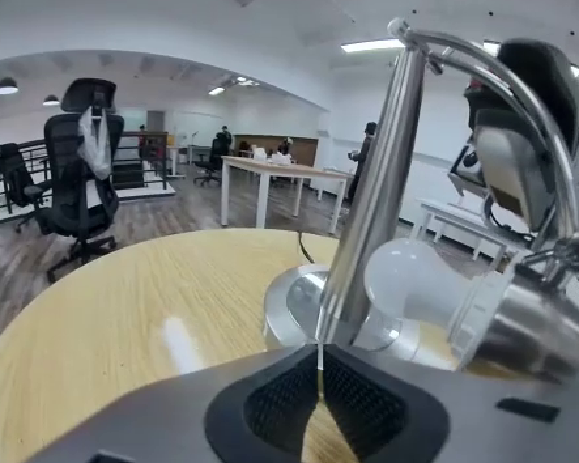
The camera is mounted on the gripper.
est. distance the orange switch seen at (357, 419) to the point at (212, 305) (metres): not found
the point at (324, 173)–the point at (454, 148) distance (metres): 2.92
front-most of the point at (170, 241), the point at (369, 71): point at (170, 241)
